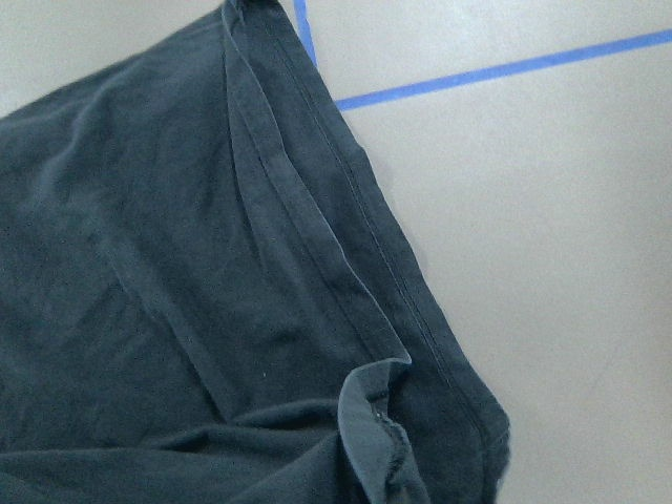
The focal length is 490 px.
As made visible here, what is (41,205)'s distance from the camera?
392 millimetres

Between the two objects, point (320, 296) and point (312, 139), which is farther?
point (312, 139)

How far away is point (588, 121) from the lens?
35.2 cm

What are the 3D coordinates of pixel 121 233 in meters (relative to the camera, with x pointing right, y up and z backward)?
(-0.162, 0.013, -0.363)

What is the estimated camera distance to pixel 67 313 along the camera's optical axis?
0.37 metres

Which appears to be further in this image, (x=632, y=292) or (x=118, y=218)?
(x=118, y=218)

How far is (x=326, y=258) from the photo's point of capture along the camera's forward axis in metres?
0.34

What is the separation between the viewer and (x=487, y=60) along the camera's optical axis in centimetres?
37.0

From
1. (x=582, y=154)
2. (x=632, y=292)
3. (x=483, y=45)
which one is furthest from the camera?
(x=483, y=45)

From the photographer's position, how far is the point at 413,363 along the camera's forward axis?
33.3 centimetres

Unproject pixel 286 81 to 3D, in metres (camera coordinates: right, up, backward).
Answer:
(-0.040, 0.133, -0.382)

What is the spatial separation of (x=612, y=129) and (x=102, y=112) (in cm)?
39.0

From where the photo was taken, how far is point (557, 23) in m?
0.37

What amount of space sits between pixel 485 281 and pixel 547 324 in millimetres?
49

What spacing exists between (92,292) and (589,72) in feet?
1.32

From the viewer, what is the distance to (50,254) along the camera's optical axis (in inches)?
15.20

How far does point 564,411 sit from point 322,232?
198mm

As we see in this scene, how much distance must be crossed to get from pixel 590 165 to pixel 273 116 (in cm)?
23.4

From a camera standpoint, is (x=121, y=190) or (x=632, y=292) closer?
(x=632, y=292)

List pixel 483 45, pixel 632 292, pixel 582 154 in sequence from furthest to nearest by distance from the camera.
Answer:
pixel 483 45, pixel 582 154, pixel 632 292

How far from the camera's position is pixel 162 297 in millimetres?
350

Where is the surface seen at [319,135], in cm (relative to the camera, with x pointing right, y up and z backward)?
(-1.3, 8.8, -37.1)

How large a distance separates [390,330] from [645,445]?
0.571 feet
